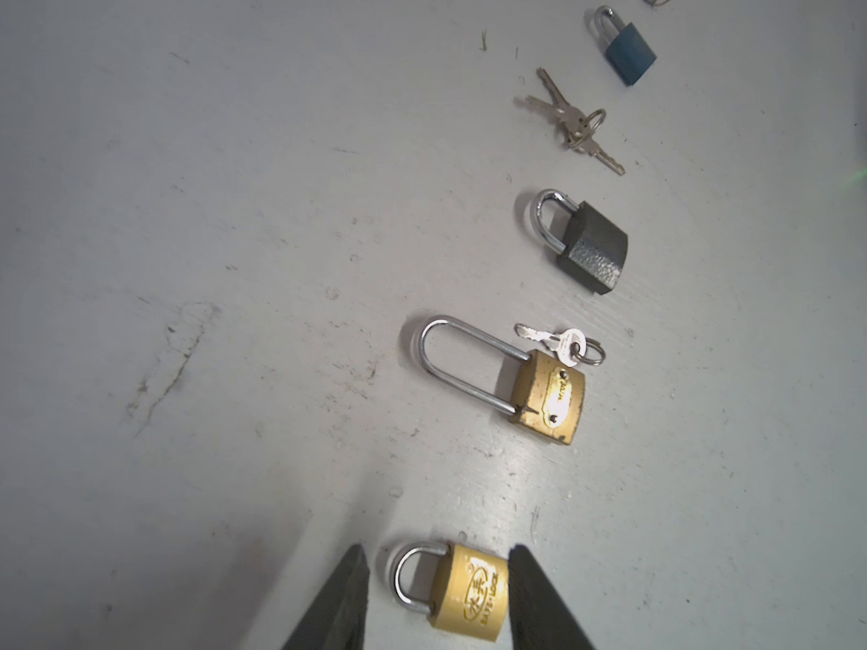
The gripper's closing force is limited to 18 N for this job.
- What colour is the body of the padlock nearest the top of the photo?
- Blue
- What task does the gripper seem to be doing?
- Picking up a padlock
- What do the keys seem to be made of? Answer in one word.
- Metal
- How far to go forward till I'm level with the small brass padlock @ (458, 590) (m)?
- 0.014 meters
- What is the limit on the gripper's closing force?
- The closing force is limited to 18 N.
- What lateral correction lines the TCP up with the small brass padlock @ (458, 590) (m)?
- right 0.008 meters
